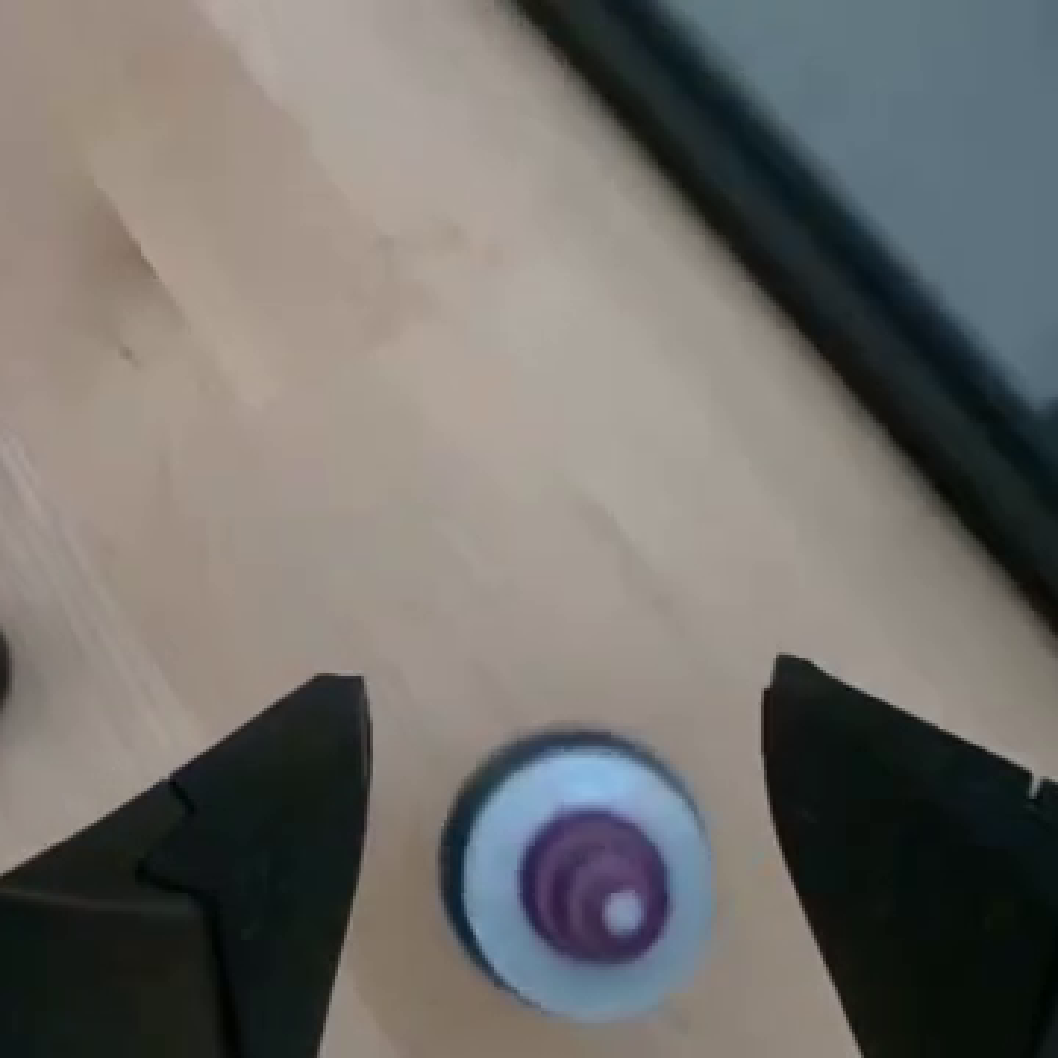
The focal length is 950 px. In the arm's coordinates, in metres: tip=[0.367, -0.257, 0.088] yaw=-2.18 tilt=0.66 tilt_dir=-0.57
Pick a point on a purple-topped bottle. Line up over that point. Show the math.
Purple-topped bottle: at (580, 877)
Where the gripper would land: (541, 751)
Gap right in the image: about 0.000 m
Gap up in the image: about -0.019 m
Image right, in the arm's axes = (cos(yaw), sin(yaw)) = (cos(-2.18), sin(-2.18)) = (-0.572, -0.820)
Image up, in the arm's axes = (-sin(yaw), cos(yaw)) = (0.820, -0.572)
Move = gap right * image right + gap up * image up = 0.000 * (-0.572, -0.820) + (-0.019) * (0.820, -0.572) = (-0.016, 0.011) m
Goal = tip + move = (0.367, -0.257) + (-0.016, 0.011) = (0.351, -0.246) m
Length of the move = sqrt((-0.016)^2 + 0.011^2) = 0.019 m
Lined up before moving (within 0.02 m)? 0.019 < 0.02, so yes
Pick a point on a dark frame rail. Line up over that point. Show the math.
Dark frame rail: at (912, 383)
Where the gripper would land: (541, 751)
Gap right in the image: about 0.079 m
Gap up in the image: about 0.076 m
Image right, in the arm's axes = (cos(yaw), sin(yaw)) = (cos(-2.18), sin(-2.18)) = (-0.572, -0.820)
Image up, in the arm's axes = (-sin(yaw), cos(yaw)) = (0.820, -0.572)
Move = gap right * image right + gap up * image up = 0.079 * (-0.572, -0.820) + 0.076 * (0.820, -0.572) = (0.017, -0.108) m
Goal = tip + move = (0.367, -0.257) + (0.017, -0.108) = (0.384, -0.365) m
Length of the move = sqrt(0.017^2 + (-0.108)^2) = 0.109 m
Lined up before moving (within 0.02 m)? 0.109 >= 0.02, so no
